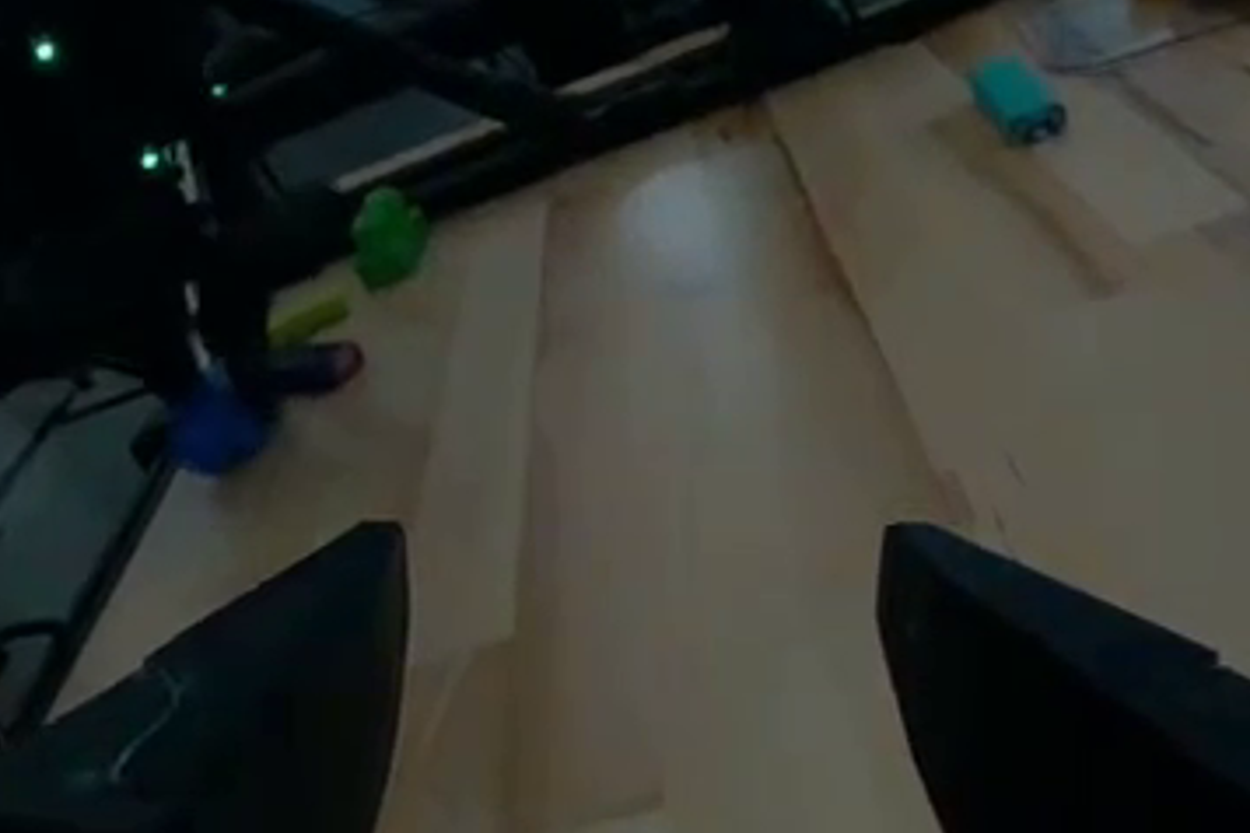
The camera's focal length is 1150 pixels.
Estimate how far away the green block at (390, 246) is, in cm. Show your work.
Actual size ~ 5.7 cm
Edges: (390, 190), (390, 285)
Size in the image = 285 - 190 = 95 px
Distance = focal length * actual size / size in the image = 1150 * 5.7 / 95 = 69.0 cm
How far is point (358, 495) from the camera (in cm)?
47.8
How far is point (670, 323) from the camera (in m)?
0.49
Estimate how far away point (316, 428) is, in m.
0.55
